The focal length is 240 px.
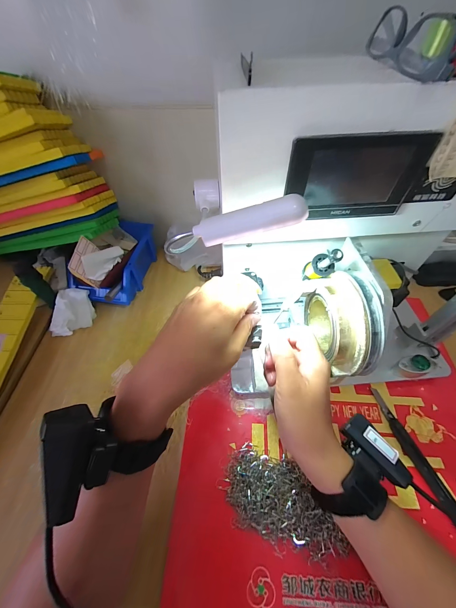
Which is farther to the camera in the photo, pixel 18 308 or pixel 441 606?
pixel 18 308

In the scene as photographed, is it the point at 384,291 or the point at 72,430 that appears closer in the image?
the point at 72,430

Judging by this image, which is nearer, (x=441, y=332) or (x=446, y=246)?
(x=441, y=332)

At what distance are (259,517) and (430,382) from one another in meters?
0.335

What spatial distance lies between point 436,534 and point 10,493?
547 mm

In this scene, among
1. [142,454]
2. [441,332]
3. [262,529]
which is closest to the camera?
[142,454]

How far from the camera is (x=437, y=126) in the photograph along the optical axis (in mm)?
217

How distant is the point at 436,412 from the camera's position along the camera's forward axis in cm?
37.1

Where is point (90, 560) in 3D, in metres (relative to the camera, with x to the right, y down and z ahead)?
(-0.110, 0.206, 0.195)

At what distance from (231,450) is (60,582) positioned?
0.682ft

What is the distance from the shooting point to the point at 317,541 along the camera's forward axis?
285 mm

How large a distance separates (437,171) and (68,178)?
0.515 m

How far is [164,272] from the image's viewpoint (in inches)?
21.85

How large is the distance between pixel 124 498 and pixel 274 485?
7.43 inches

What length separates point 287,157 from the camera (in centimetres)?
23.3

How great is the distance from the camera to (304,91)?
0.648ft

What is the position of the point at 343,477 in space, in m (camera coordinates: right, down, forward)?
(0.106, 0.160, 0.223)

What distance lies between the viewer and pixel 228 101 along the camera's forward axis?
19.5 centimetres

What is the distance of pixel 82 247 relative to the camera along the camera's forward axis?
0.426 metres

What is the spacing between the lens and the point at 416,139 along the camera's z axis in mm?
226

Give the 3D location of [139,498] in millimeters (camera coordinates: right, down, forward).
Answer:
(-84, 185, 231)

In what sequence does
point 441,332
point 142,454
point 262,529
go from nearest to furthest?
point 142,454
point 262,529
point 441,332

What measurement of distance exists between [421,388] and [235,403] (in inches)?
11.86
